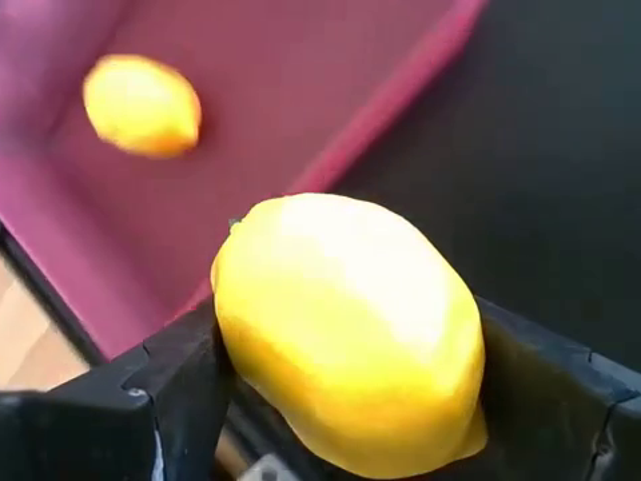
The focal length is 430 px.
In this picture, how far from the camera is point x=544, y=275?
20.6 centimeters.
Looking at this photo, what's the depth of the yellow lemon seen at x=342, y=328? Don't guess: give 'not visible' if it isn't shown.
7.9 centimeters.
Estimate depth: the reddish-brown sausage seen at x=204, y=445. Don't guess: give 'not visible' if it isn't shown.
not visible
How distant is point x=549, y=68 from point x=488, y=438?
17.2 centimeters.
